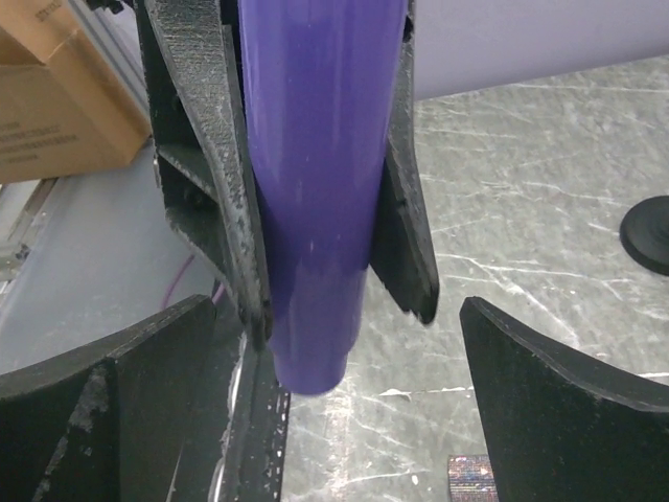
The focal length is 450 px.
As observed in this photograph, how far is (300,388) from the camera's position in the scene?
5.69 inches

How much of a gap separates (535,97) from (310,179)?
2.363 ft

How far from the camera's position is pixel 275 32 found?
83 millimetres

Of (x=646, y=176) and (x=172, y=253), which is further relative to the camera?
(x=172, y=253)

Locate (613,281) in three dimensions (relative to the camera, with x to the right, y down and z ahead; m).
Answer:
(0.309, 0.034, 0.488)

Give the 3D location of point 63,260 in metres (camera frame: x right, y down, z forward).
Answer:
(-0.448, 0.016, 0.763)

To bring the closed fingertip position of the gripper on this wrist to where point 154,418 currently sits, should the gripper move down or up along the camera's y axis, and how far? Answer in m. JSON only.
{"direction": "down", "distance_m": 0.022}

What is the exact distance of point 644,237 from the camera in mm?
493

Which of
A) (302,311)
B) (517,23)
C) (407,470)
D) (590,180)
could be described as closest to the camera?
(302,311)

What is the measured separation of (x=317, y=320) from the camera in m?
0.125

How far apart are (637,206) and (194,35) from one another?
567 mm

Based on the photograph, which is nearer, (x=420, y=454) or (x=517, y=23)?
(x=420, y=454)

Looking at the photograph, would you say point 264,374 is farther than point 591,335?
Yes

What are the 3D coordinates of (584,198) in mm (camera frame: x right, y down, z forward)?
(320, -67, 564)

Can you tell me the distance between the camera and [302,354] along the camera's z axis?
13.4 cm

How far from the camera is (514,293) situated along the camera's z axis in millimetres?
512

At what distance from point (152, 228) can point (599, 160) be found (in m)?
0.678

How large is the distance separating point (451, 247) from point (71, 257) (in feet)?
2.010

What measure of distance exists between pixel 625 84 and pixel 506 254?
36.9cm

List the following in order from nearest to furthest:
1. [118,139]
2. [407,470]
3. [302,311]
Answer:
1. [302,311]
2. [407,470]
3. [118,139]

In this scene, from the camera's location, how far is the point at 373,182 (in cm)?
10.7

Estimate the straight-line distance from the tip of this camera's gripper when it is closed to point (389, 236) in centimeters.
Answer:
4.3

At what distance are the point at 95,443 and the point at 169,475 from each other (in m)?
0.042

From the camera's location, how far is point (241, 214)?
10.1cm

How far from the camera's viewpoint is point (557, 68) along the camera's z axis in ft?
2.472

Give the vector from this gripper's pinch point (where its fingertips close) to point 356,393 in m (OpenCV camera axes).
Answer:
(0.025, 0.137, 0.343)

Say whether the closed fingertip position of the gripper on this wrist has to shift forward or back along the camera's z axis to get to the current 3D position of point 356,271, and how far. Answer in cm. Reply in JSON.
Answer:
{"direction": "back", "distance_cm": 3.0}
